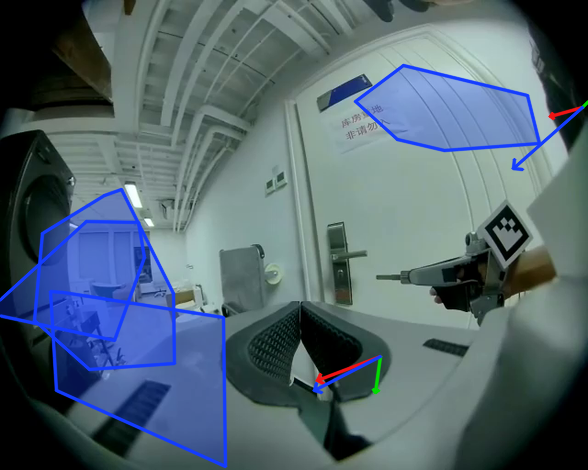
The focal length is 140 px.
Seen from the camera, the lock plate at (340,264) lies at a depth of 0.521 m.
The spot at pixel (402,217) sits 0.386 m from the camera.
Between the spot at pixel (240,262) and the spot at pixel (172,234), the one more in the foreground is the spot at pixel (240,262).
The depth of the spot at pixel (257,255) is 0.658 m.
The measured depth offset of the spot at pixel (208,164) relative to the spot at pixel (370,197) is 1.128 m.
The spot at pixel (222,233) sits 1.469 m from the camera.
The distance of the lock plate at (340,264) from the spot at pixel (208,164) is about 2.031 m.
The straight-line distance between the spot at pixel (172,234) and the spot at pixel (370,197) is 5.460 m.
